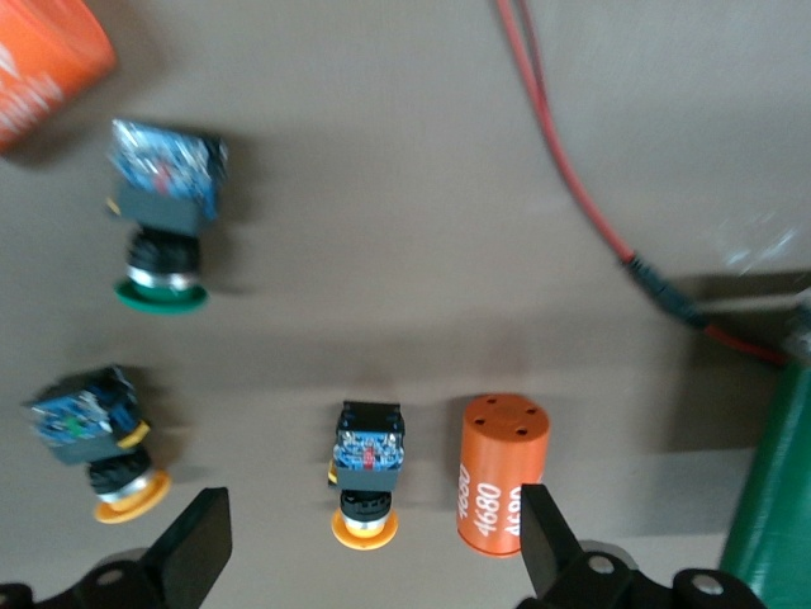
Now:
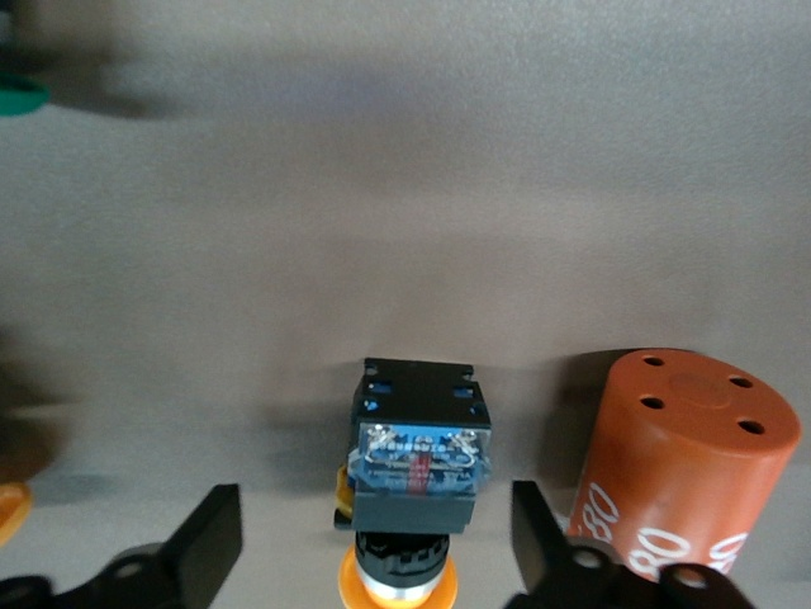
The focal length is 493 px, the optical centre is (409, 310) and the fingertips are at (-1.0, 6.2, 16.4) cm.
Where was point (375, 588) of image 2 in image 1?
[350, 522]
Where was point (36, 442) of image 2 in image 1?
[172, 446]
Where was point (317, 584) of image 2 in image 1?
[320, 535]
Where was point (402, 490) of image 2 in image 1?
[360, 466]
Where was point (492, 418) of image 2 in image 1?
[407, 429]
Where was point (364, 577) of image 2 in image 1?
[344, 517]
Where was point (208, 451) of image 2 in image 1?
[262, 451]
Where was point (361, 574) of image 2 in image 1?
[343, 516]
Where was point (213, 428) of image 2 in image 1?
[265, 439]
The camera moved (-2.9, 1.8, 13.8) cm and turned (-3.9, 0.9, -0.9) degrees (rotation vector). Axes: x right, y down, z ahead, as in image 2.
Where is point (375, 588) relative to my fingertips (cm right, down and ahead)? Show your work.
Same point in image 1: (350, 522)
Lens distortion: small
Without the rotation = (350, 522) rotated by (3.9, -0.9, 0.9) degrees = (341, 483)
Shift in y = 483 - 588 = -105 px
Pixels from centre = 483 - 310 = 173 px
Depth = (focal length * move down - pixels from centre * move ahead) / shift = (493 * 1.8 - 173 * 13.8) / (-105) = (887.4 - 2387.4) / (-105) = -1500 / (-105) = 14.3 cm
Right of the camera = (x - centre x) * depth / focal length = (375 - 409) * 14.3 / 493 = -1.0 cm
Down from the camera = (y - centre y) * depth / focal length = (588 - 310) * 14.3 / 493 = 8.1 cm
From the fingertips = (right, down, depth) - fingertips = (-1.0, 8.1, 14.3) - (-1.0, 6.2, 16.4) = (0.0, 1.9, -2.1) cm
Between the fingers? maybe
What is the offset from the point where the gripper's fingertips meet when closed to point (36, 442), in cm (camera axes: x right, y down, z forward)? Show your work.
Same point in image 1: (172, 446)
Lens distortion: small
Without the rotation = (172, 446) rotated by (3.9, -0.9, 0.9) degrees = (164, 408)
Shift in x = 164 - 36 = 128 px
Pixels from centre = 164 - 409 = -245 px
Depth = (focal length * move right - pixels from centre * move ahead) / shift = (493 * (-2.9) - (-245) * 13.8) / 128 = (-1429.7 - (-3381)) / 128 = 1951.3 / 128 = 15.2 cm
Right of the camera: about -11.7 cm
Down from the camera: about 4.1 cm
From the fingertips = (right, down, depth) - fingertips = (-11.7, 4.1, 15.2) - (-1.0, 6.2, 16.4) = (-10.7, -2.1, -1.2) cm
Between the fingers? no
